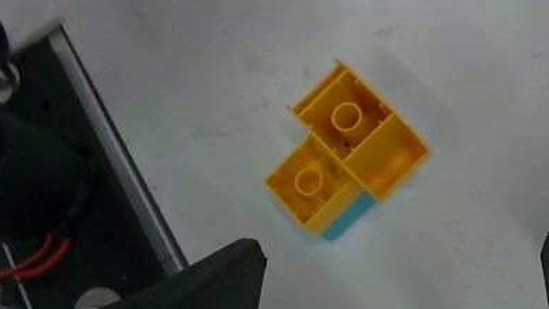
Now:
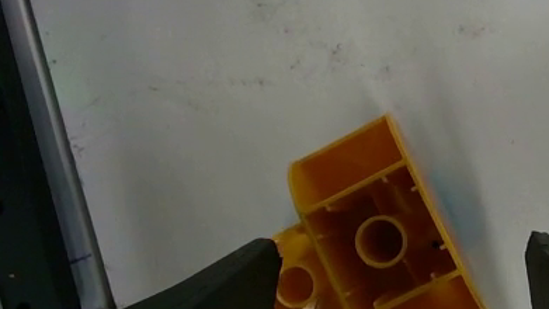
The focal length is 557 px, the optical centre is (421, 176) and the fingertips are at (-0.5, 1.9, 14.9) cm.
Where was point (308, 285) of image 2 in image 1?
[316, 177]
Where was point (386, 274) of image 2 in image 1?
[354, 132]
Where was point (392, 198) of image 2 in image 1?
[346, 91]
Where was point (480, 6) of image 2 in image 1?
[386, 16]
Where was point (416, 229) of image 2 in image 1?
[363, 101]
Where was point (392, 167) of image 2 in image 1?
[341, 74]
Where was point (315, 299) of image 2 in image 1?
[322, 182]
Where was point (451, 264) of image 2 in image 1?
[388, 111]
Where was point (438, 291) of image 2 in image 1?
[386, 126]
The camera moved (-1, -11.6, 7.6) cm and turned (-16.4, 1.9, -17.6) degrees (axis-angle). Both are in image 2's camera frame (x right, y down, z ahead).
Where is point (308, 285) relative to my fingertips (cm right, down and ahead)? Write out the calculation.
Match in image 1: (316, 177)
Lens distortion: small
With the camera's turn undone = (316, 177) rotated by (16.4, -1.9, 17.6) degrees = (321, -22)
Shift in y = -22 - 285 = -307 px
Pixels from centre = -22 - 176 = -198 px
Depth = (focal length * move down - pixels from centre * move ahead) / shift = (557 * (-11.6) - (-198) * 7.6) / (-307) = (-6461.2 - (-1504.8)) / (-307) = -4956.4 / (-307) = 16.1 cm
Right of the camera = (x - centre x) * depth / focal length = (308 - 421) * 16.1 / 557 = -3.3 cm
Down from the camera = (y - centre y) * depth / focal length = (285 - 176) * 16.1 / 557 = 3.2 cm
Offset = (right, down, depth) - fingertips = (-3.3, 3.2, 16.1) - (-0.5, 1.9, 14.9) = (-2.8, 1.3, 1.2) cm
Would the fingertips close on that exact spot? maybe
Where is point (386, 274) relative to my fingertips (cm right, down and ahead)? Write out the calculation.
Match in image 1: (354, 132)
Lens distortion: small
With the camera's turn undone = (354, 132) rotated by (16.4, -1.9, 17.6) degrees = (373, -58)
Shift in y = -58 - 274 = -332 px
Pixels from centre = -58 - 176 = -234 px
Depth = (focal length * move down - pixels from centre * move ahead) / shift = (557 * (-11.6) - (-234) * 7.6) / (-332) = (-6461.2 - (-1778.4)) / (-332) = -4682.8 / (-332) = 14.1 cm
Right of the camera = (x - centre x) * depth / focal length = (386 - 421) * 14.1 / 557 = -0.9 cm
Down from the camera = (y - centre y) * depth / focal length = (274 - 176) * 14.1 / 557 = 2.5 cm
Offset = (right, down, depth) - fingertips = (-0.9, 2.5, 14.1) - (-0.5, 1.9, 14.9) = (-0.4, 0.6, -0.8) cm
Would the fingertips close on that exact spot? yes
